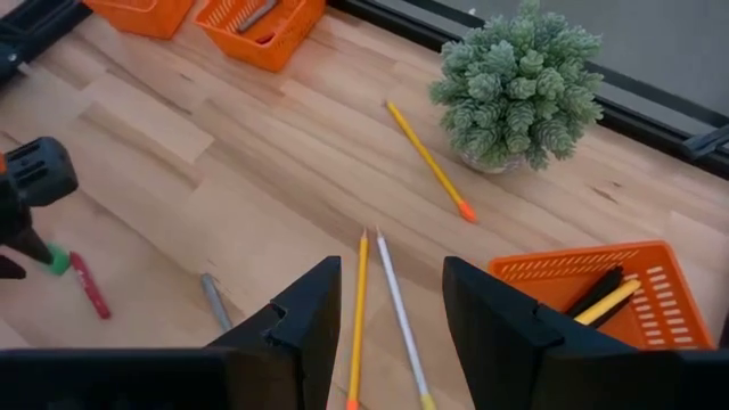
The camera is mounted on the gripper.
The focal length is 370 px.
Q: Distance between the surface at (431, 198) and the surface at (688, 297) please
Measure in mm.
A: About 227 mm
Q: In terms of distance from the camera, by what margin does the surface at (164, 116) exceed the surface at (580, 334) in mm?
A: About 393 mm
Q: Quick one: how much further out is the surface at (138, 83) than the surface at (226, 284) in mm?
A: About 112 mm
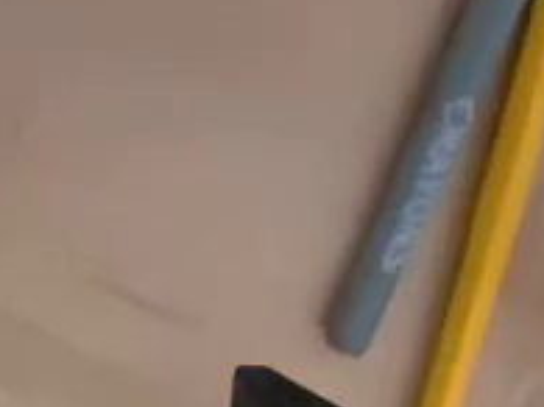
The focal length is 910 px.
Q: Distance between the surface at (185, 59) and the surface at (277, 4) please
Measure in mm.
A: About 17 mm
Q: Quick one: how much further out is the surface at (179, 394) than the surface at (277, 4) in mm?
A: About 23 mm
